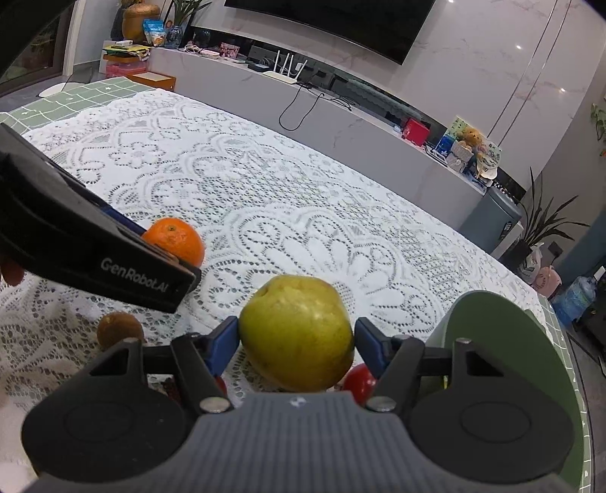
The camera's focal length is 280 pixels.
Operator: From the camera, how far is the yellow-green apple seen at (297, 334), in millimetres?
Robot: 121 millimetres
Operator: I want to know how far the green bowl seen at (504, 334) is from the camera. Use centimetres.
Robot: 18.8 centimetres
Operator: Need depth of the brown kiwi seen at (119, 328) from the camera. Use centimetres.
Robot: 12.8 centimetres
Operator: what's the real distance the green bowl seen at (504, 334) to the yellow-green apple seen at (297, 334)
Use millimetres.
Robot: 191 millimetres
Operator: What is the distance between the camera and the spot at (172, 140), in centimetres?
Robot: 32.4 centimetres
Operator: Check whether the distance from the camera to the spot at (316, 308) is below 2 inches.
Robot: nope
